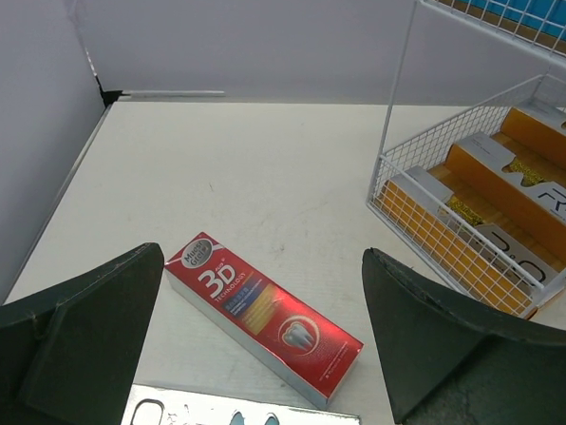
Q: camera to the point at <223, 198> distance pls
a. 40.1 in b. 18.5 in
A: b.
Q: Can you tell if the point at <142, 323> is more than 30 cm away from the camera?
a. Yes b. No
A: b.
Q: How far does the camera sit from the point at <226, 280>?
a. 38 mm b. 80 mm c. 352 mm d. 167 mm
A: c.
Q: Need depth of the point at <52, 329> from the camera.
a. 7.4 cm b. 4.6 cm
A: a.
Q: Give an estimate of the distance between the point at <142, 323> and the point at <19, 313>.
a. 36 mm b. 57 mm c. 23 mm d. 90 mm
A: b.
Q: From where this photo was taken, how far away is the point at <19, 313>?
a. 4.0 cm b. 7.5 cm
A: b.
